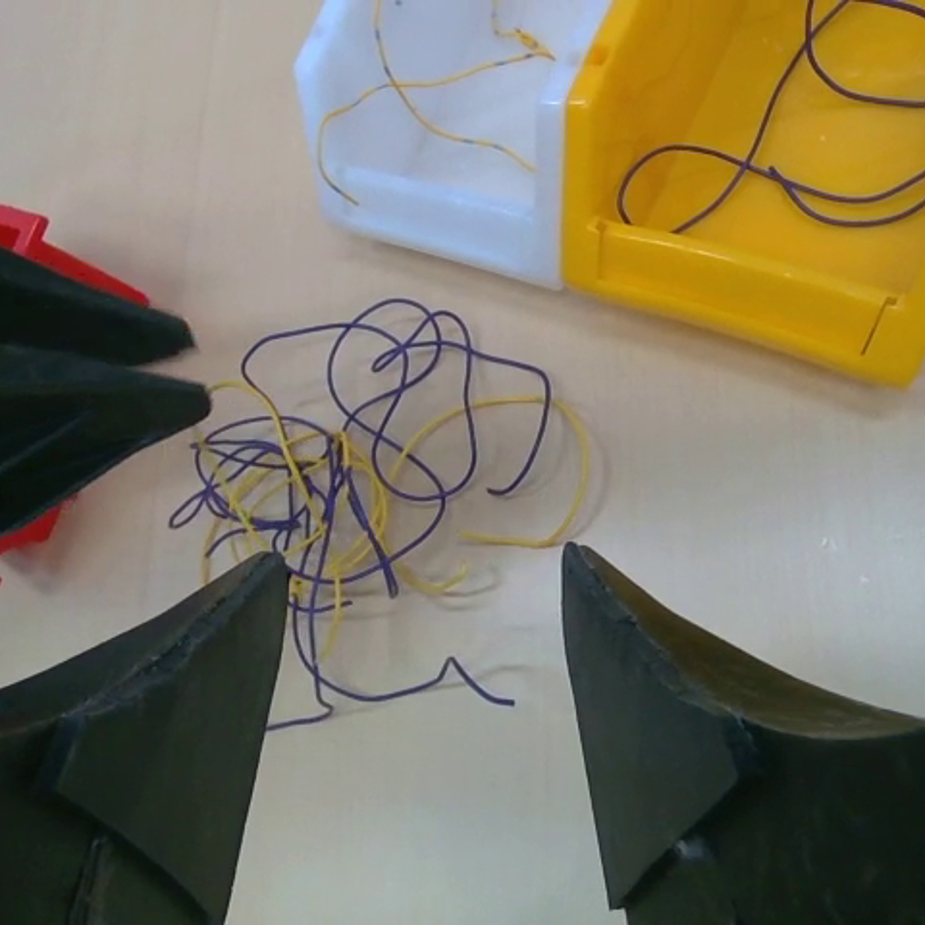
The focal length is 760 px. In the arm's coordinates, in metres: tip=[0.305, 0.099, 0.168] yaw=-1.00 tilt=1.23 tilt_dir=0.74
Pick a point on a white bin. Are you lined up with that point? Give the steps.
White bin: at (442, 197)
Going straight down, the gripper lands at: (610, 635)
Error right in the image ≈ -0.040 m
Error up in the image ≈ 0.162 m
Image right, in the arm's axes = (cos(yaw), sin(yaw)) = (cos(-1.00), sin(-1.00)) = (0.540, -0.841)
Image up, in the arm's axes = (-sin(yaw), cos(yaw)) = (0.841, 0.540)
Move = error right · image right + error up · image up = -0.040 · (0.540, -0.841) + 0.162 · (0.841, 0.540) = (0.115, 0.121) m
New position = tip + move = (0.305, 0.099) + (0.115, 0.121) = (0.420, 0.220) m
Length of the move = √(0.115² + 0.121²) = 0.167 m
Lined up (within 0.02 m)? 0.167 ≥ 0.02, so no
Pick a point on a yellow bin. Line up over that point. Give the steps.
Yellow bin: at (679, 72)
Going straight down, the gripper lands at: (610, 635)
Error right in the image ≈ 0.052 m
Error up in the image ≈ 0.191 m
Image right, in the arm's axes = (cos(yaw), sin(yaw)) = (cos(-1.00), sin(-1.00)) = (0.540, -0.841)
Image up, in the arm's axes = (-sin(yaw), cos(yaw)) = (0.841, 0.540)
Move = error right · image right + error up · image up = 0.052 · (0.540, -0.841) + 0.191 · (0.841, 0.540) = (0.189, 0.059) m
New position = tip + move = (0.305, 0.099) + (0.189, 0.059) = (0.494, 0.158) m
Length of the move = √(0.189² + 0.059²) = 0.198 m
Lined up to begin with (within 0.02 m)? 0.198 ≥ 0.02, so no
